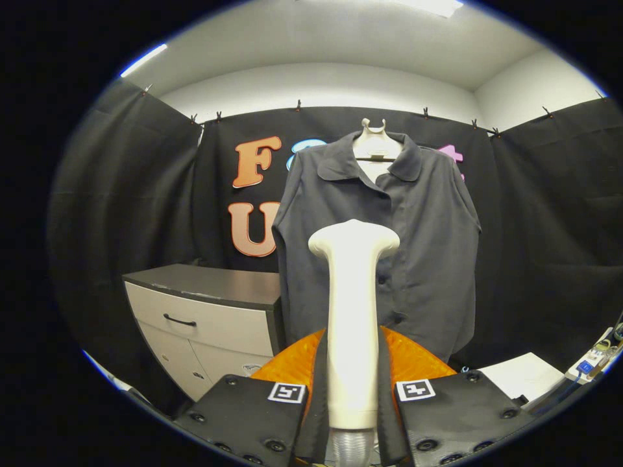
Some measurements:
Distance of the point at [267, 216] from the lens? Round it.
It's 46 in away.
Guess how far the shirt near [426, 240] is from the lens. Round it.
Looks like 16 in.
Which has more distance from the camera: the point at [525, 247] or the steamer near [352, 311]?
That would be the point at [525, 247].
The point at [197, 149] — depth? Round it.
Close to 49 in.
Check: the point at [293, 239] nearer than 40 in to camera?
yep
